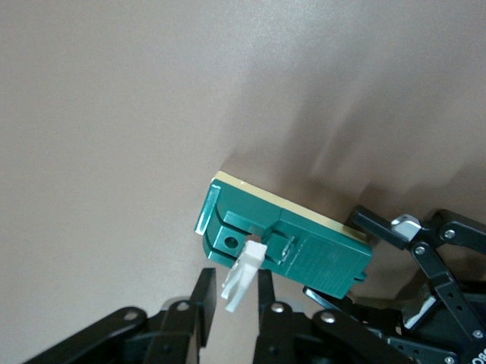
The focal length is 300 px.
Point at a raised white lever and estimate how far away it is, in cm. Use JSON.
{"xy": [241, 276], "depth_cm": 15.4}
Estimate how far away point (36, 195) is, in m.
0.255
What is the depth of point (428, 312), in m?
0.187
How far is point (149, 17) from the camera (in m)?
0.190
